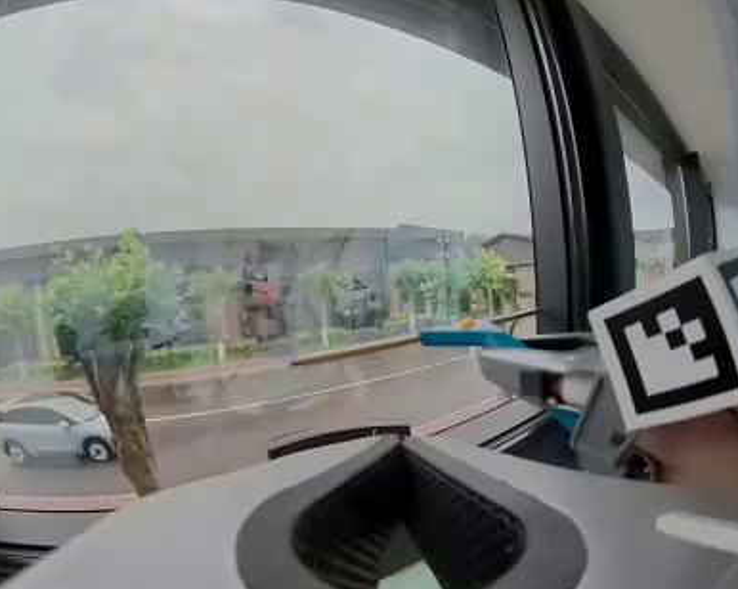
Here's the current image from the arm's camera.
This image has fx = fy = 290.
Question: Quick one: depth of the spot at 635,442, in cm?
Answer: The camera is 10.2 cm from the spot at 635,442.

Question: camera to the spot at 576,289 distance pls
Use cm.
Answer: It's about 33.2 cm away.

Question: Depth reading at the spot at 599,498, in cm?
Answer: Roughly 5.0 cm from the viewpoint.

